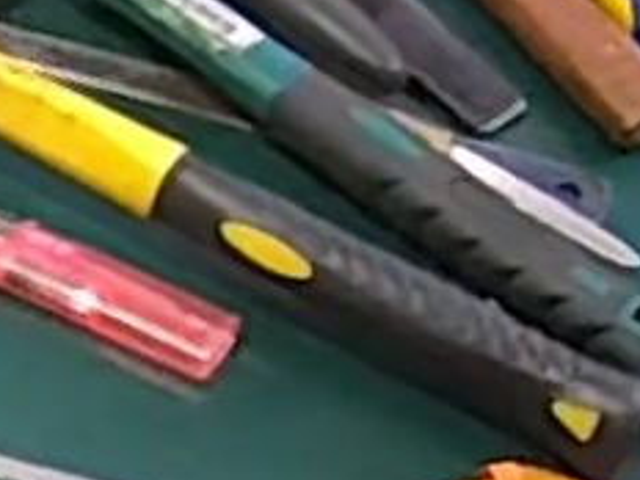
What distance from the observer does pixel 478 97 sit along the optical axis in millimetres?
549

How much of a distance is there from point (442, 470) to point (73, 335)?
0.343 feet

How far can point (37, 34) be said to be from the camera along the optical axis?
1.850 feet

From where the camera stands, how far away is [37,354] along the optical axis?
500 millimetres

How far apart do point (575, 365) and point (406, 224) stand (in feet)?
0.220

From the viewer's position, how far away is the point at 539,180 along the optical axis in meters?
0.540

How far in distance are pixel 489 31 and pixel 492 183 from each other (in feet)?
0.204

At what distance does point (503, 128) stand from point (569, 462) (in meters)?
0.118

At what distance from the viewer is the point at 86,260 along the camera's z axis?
502 millimetres

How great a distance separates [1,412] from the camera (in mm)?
488

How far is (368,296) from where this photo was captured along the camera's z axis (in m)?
0.482

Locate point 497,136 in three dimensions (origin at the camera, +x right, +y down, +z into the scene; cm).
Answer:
(5.2, -3.1, 54.7)

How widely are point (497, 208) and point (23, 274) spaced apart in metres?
0.127

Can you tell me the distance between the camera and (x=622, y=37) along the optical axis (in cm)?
54.9

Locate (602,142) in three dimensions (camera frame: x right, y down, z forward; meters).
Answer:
(0.083, -0.029, 0.546)

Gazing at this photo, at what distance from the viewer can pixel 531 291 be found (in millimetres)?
492

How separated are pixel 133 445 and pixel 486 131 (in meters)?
0.141

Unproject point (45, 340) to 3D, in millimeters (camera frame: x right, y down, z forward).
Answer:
(-71, 26, 503)
